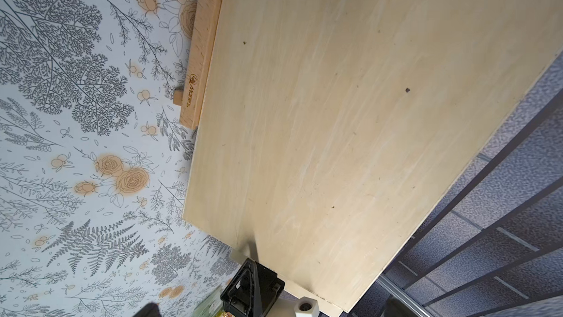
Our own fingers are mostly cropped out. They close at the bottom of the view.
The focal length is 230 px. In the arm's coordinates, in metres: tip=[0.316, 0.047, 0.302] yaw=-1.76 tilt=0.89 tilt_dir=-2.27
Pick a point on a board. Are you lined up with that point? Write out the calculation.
Board: at (369, 78)
Going straight down, the gripper lands at: (54, 79)
Error right in the image ≈ 0.204 m
Error up in the image ≈ -0.003 m
Image right, in the arm's axes = (cos(yaw), sin(yaw)) = (cos(-1.76), sin(-1.76)) = (-0.188, -0.982)
Image up, in the arm's axes = (-sin(yaw), cos(yaw)) = (0.982, -0.188)
Move = error right * image right + error up * image up = 0.204 * (-0.188, -0.982) + (-0.003) * (0.982, -0.188) = (-0.041, -0.200) m
Target = tip + move = (0.316, 0.047) + (-0.041, -0.200) = (0.275, -0.153) m
Distance to move = sqrt((-0.041)^2 + (-0.200)^2) = 0.204 m
Lined up (within 0.02 m)? 0.204 >= 0.02, so no
